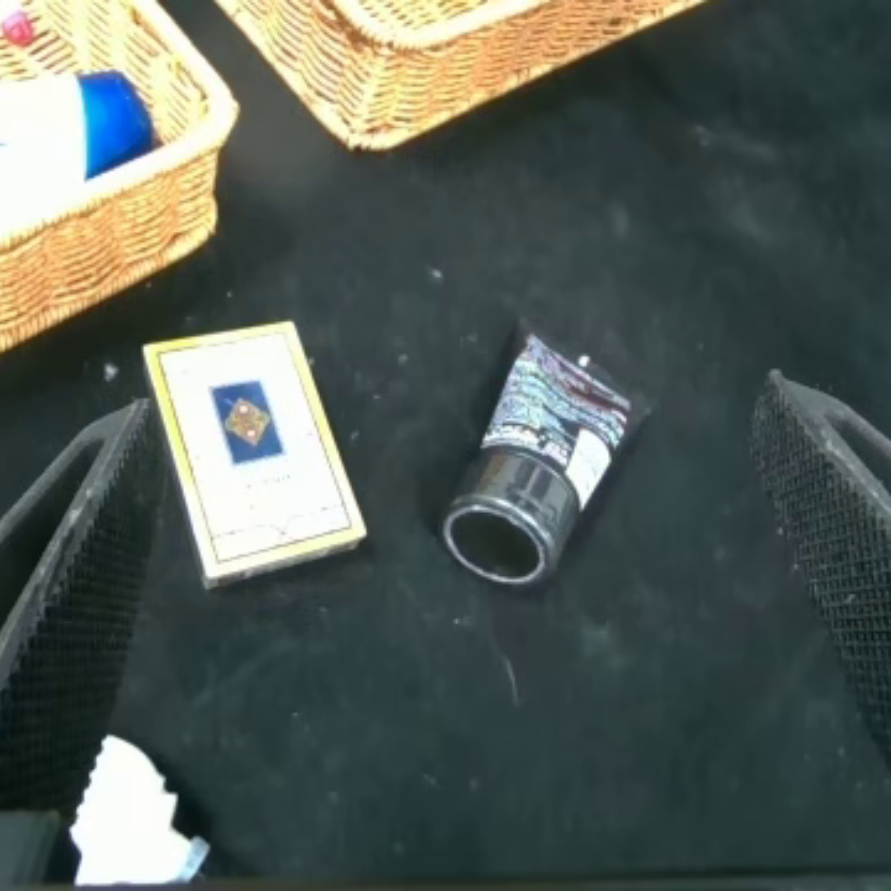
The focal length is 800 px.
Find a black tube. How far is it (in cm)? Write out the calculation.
Pixel: (565, 419)
Edges: (484, 443), (591, 494)
Span in the image = √((591 - 484)² + (494 - 443)²) = 119 px
Real span ≈ 4.6 cm
Distance = focal length · real span / span in the image = 800 · 4.6 / 119 = 30.9 cm
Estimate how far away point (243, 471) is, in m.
0.301
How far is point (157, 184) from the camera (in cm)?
29.5
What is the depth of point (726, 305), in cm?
42.6
